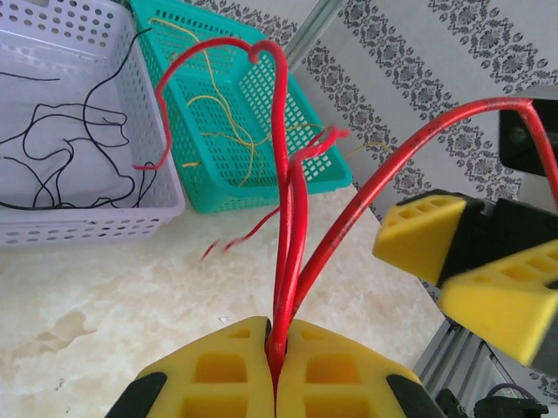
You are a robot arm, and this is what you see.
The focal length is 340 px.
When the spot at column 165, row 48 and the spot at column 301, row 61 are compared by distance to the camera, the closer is the spot at column 165, row 48.
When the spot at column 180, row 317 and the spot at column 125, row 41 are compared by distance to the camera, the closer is the spot at column 180, row 317.
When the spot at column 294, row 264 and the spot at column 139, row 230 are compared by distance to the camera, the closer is the spot at column 294, row 264.
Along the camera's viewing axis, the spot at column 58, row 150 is 38.8 centimeters out.
